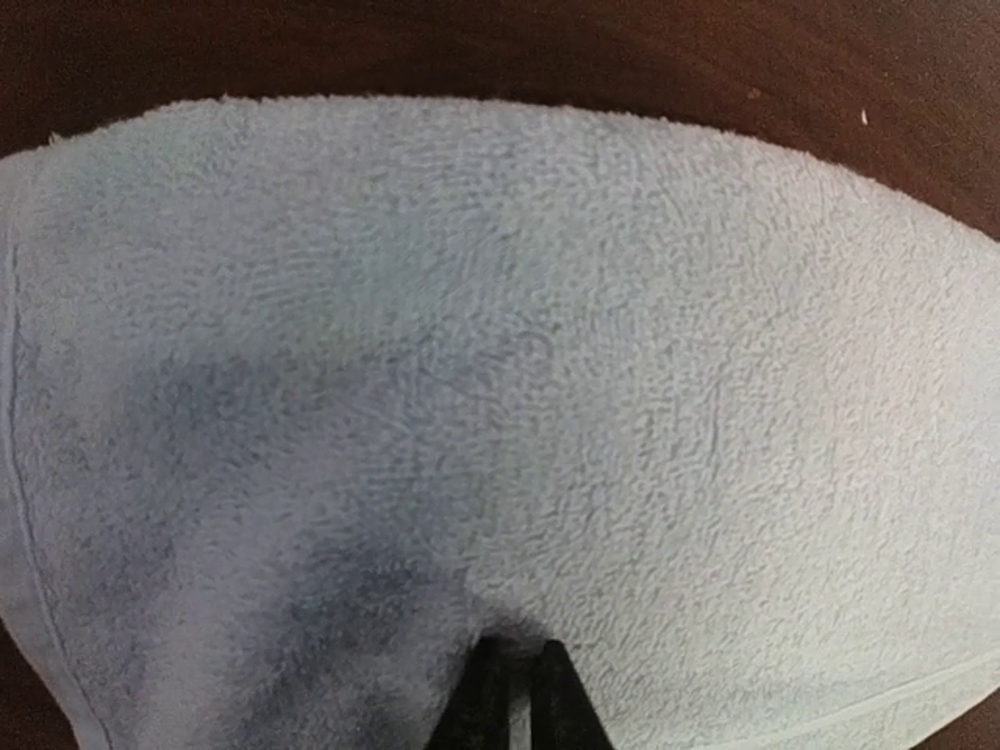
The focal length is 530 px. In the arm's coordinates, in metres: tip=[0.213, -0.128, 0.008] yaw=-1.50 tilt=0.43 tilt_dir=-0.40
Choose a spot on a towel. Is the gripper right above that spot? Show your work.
Towel: pixel (380, 383)
Spot straight below the gripper: (518, 663)
Error right in the picture ~ -0.023 m
Error up in the picture ~ 0.054 m
Picture right, in the arm's axes = (cos(yaw), sin(yaw)) = (cos(-1.50), sin(-1.50)) = (0.071, -0.997)
Picture up, in the arm's axes = (-sin(yaw), cos(yaw)) = (0.997, 0.071)
Move = error right * picture right + error up * picture up = -0.023 * (0.071, -0.997) + 0.054 * (0.997, 0.071) = (0.052, 0.027) m
Goal = tip + move = (0.213, -0.128) + (0.052, 0.027) = (0.265, -0.101) m
Distance to move = sqrt(0.052**2 + 0.027**2) = 0.059 m
Lined up (within 0.02 m)? 0.059 >= 0.02, so no
